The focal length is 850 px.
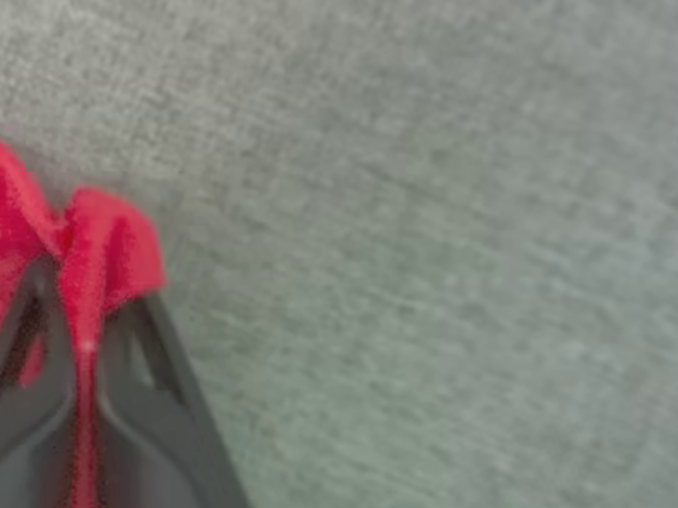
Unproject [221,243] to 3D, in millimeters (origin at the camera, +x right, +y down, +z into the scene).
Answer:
(-14, -1, 100)

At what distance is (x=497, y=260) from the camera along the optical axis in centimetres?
11.2

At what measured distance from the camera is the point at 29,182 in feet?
0.292

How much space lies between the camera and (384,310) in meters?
0.107

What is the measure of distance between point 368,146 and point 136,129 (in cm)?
2.8

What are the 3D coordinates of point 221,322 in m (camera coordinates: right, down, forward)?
(-0.014, 0.008, 0.101)

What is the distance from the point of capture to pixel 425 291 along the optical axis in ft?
0.357

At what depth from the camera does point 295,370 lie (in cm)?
10.4

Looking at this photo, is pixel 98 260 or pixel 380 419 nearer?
pixel 98 260

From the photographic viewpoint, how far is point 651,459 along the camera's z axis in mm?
120

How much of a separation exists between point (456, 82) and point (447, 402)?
0.039 metres

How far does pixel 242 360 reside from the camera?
0.334ft

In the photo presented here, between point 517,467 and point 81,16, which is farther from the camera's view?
point 517,467

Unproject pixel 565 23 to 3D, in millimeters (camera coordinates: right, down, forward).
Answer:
(26, -28, 114)

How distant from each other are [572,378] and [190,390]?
55 millimetres

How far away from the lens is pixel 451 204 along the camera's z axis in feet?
0.359

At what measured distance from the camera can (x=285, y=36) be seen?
0.102m

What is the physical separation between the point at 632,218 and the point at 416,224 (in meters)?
0.027

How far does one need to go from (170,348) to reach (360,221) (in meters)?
0.033

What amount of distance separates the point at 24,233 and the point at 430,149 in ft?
0.163

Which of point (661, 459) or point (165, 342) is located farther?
point (661, 459)
